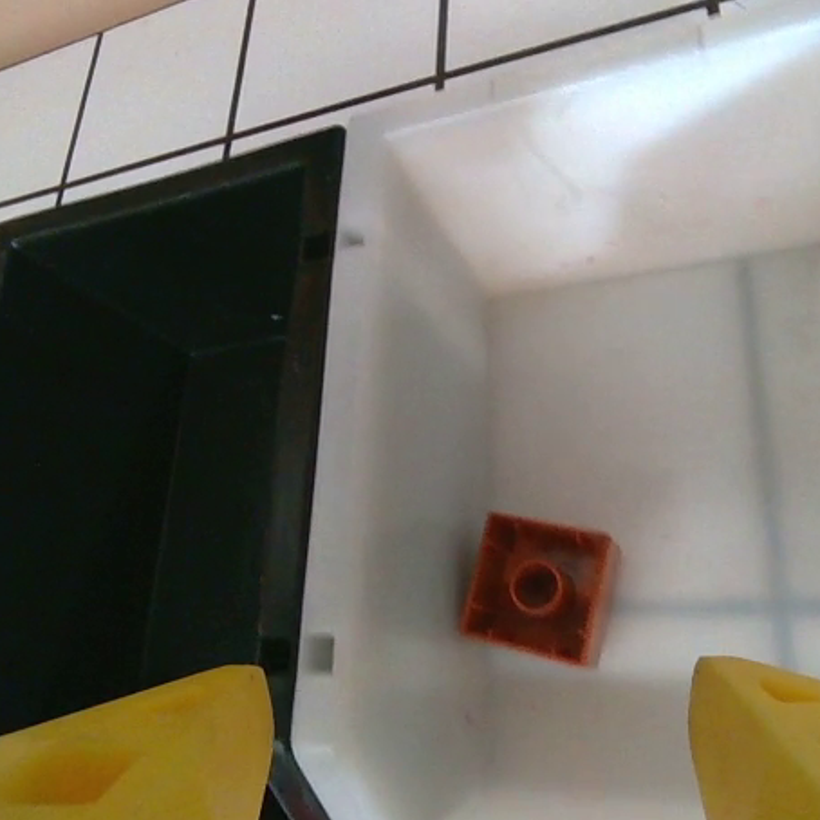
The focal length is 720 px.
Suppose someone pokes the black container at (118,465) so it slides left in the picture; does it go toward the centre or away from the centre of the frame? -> away from the centre
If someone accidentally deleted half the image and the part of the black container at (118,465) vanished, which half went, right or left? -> left
